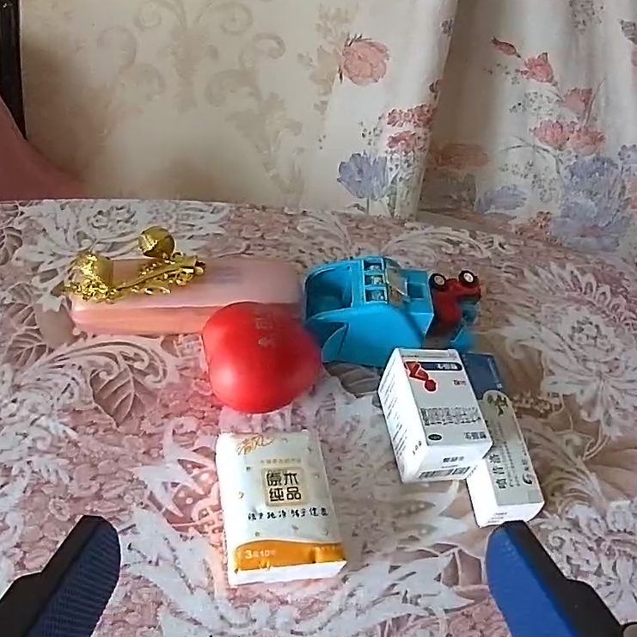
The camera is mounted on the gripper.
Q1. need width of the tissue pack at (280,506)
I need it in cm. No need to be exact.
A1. Around 5 cm.

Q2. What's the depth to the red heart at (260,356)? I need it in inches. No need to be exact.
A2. Around 11 in.

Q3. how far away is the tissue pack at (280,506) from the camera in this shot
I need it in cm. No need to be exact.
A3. Around 24 cm.

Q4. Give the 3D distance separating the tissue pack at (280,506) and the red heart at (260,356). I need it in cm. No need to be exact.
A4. Around 8 cm.

